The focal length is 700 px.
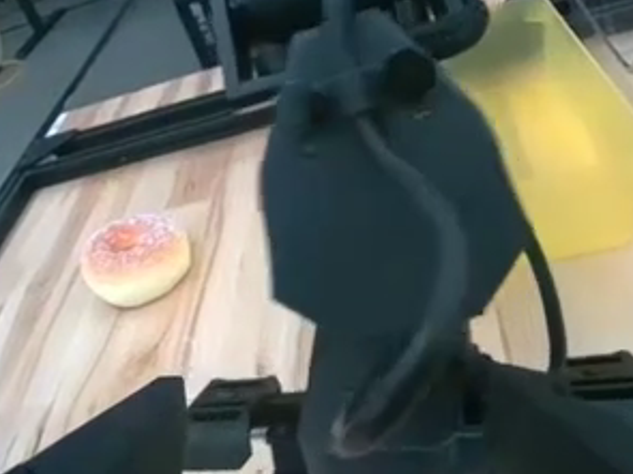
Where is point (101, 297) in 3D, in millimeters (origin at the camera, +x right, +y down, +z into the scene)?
(-167, 47, 531)

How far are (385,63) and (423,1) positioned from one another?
8.2cm

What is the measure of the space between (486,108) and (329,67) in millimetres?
456

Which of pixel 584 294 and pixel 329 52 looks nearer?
pixel 329 52

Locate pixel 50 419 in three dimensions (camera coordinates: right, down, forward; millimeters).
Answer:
(-181, 124, 457)

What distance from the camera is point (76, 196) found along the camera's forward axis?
0.71m

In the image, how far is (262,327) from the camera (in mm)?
467

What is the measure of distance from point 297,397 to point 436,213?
0.14 metres

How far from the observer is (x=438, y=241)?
0.17m

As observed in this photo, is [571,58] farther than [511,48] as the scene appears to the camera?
No

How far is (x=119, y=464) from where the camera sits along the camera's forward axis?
71mm

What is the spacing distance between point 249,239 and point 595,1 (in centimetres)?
36.9

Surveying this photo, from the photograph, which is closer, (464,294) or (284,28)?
(464,294)

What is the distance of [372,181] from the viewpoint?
0.17m

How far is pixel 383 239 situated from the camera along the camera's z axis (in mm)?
167

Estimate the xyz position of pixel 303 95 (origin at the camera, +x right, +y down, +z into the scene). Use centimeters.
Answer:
(-0.3, -3.3, 16.4)

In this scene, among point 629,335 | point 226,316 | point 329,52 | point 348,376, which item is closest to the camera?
point 329,52

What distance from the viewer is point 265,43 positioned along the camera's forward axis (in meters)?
0.24

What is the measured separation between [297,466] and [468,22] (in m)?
0.17

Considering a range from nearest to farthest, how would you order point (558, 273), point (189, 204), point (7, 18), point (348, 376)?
point (348, 376) → point (558, 273) → point (189, 204) → point (7, 18)

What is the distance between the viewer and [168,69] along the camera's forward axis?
10.575 feet

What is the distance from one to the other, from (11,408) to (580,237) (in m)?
0.40

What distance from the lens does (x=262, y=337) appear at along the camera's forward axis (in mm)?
459
